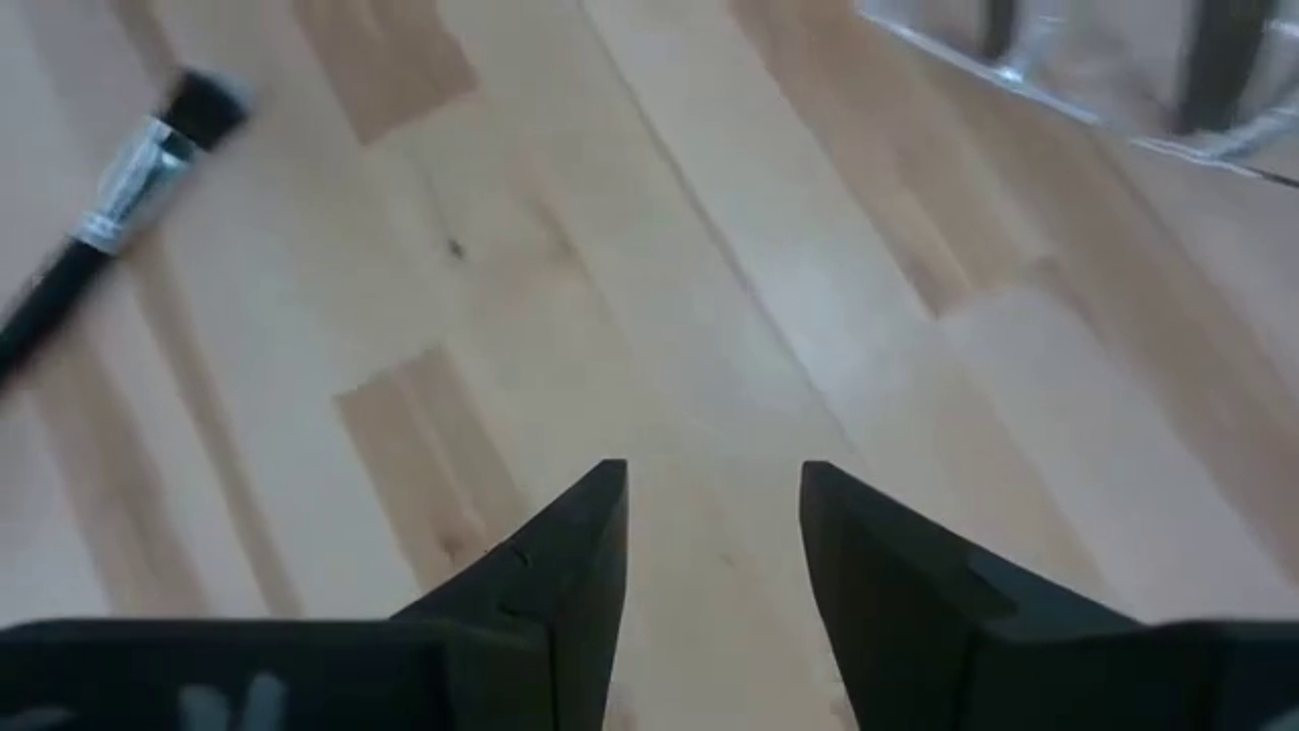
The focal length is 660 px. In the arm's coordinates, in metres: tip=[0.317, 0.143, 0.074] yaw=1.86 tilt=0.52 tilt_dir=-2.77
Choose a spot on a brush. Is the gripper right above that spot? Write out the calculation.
Brush: pixel (128, 187)
Spot straight below the gripper: (701, 479)
Error right in the image ≈ -0.191 m
Error up in the image ≈ 0.095 m
Image right, in the arm's axes = (cos(yaw), sin(yaw)) = (cos(1.86), sin(1.86)) = (-0.285, 0.958)
Image up, in the arm's axes = (-sin(yaw), cos(yaw)) = (-0.958, -0.285)
Move = error right × image right + error up × image up = -0.191 × (-0.285, 0.958) + 0.095 × (-0.958, -0.285) = (-0.037, -0.210) m
Goal = tip + move = (0.317, 0.143) + (-0.037, -0.210) = (0.280, -0.067) m
Length of the move = √((-0.037)² + (-0.210)²) = 0.213 m
Lined up (within 0.02 m)? 0.213 ≥ 0.02, so no
